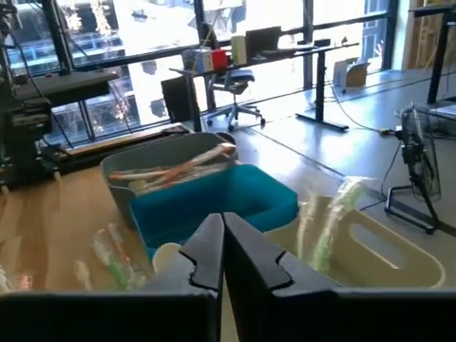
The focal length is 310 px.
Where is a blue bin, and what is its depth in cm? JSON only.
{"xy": [240, 190], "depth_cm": 45.5}
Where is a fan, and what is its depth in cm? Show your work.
Pixel: (413, 133)
Edge pixels: (411, 222), (418, 106)
Apparent size = √((418 − 411)² + (222 − 106)²) = 116 px
True size ≈ 62.6 cm
Depth = focal length × true size / apparent size = 310 × 62.6 / 116 = 167.3 cm
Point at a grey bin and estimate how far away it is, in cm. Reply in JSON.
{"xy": [170, 152], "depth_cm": 56.6}
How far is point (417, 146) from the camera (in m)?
1.575
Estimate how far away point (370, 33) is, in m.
4.397
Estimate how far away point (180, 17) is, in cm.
347.0
